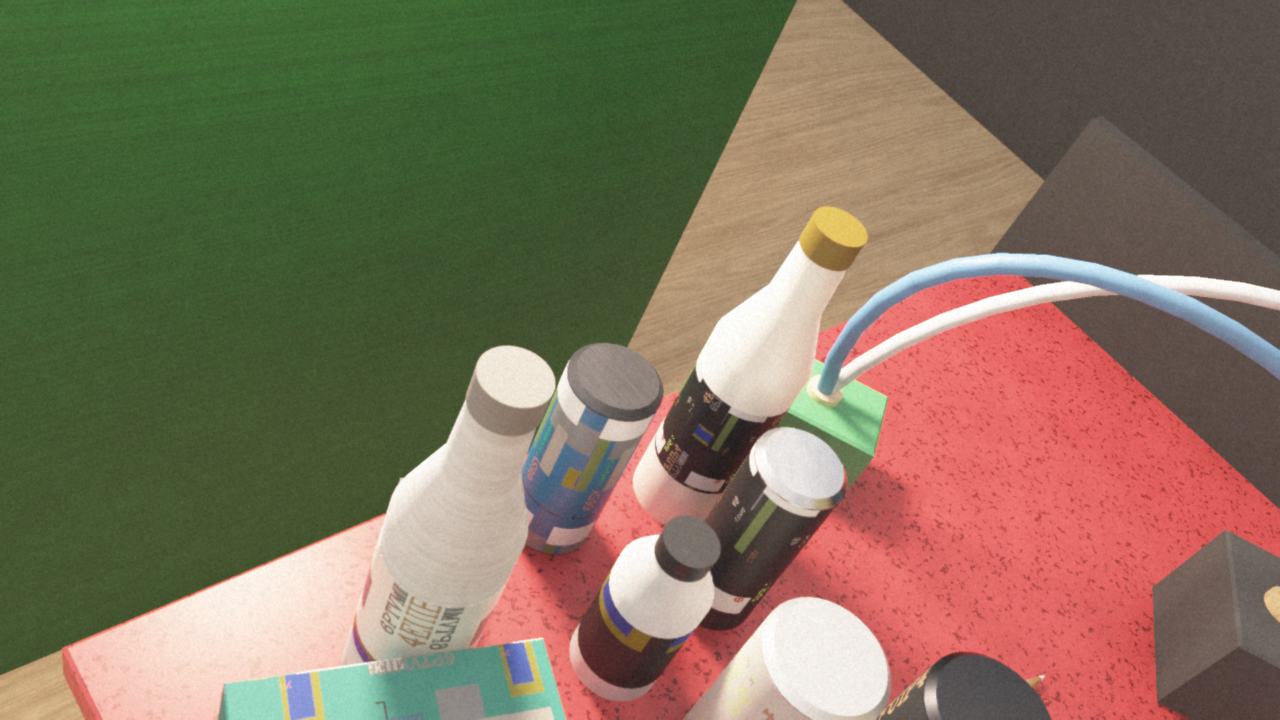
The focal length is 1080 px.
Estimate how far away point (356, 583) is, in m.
0.577
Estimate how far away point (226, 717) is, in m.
0.432
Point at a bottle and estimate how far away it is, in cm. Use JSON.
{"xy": [646, 609], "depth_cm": 52.6}
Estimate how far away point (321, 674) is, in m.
0.456
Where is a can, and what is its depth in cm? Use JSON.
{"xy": [769, 518], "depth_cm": 55.6}
